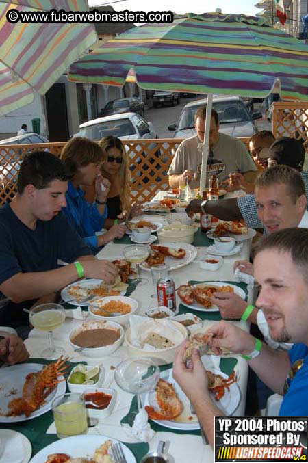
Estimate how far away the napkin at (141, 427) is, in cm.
160.4
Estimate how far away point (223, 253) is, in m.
3.52
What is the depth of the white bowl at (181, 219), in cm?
444.9
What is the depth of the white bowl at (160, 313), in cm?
248.2
